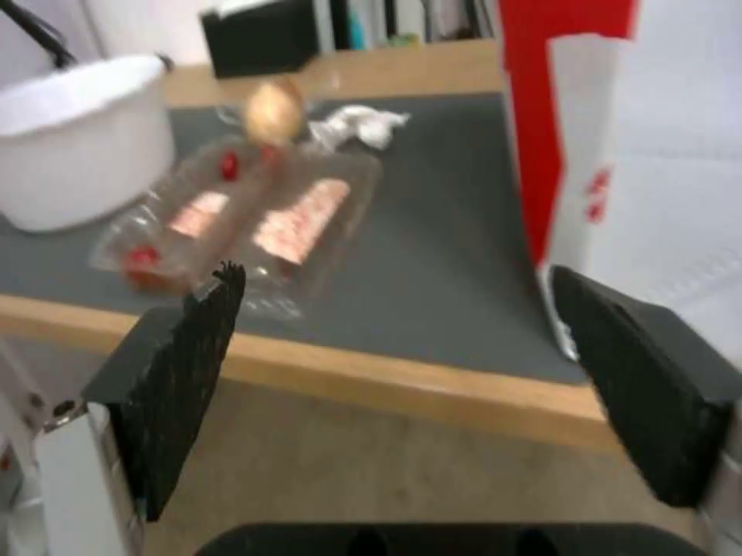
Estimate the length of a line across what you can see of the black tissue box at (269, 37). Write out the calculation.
Actual size ≈ 22.6 cm
Opposite edges: (209, 47), (316, 31)
Apparent size = √((316 - 209)² + (47 - 31)²) = 108 px
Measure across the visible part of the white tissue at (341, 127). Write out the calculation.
Actual size ≈ 12.1 cm
Opposite edges: (309, 129), (401, 126)
Apparent size = √((401 - 309)² + (129 - 126)²) = 92 px
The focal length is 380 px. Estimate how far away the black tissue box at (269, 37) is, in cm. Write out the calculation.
Distance = focal length · actual size / apparent size = 380 · 22.6 / 108 = 79.5 cm
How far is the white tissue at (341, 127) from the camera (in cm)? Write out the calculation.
Distance = focal length · actual size / apparent size = 380 · 12.1 / 92 = 50.0 cm
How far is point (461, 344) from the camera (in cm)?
24.2
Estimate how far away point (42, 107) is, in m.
0.514
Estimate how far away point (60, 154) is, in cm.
37.5
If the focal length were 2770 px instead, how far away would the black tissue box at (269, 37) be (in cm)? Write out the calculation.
Distance = focal length · actual size / apparent size = 2770 · 22.6 / 108 = 579.6 cm
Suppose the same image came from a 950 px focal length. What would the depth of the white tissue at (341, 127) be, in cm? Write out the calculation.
Distance = focal length · actual size / apparent size = 950 · 12.1 / 92 = 124.9 cm
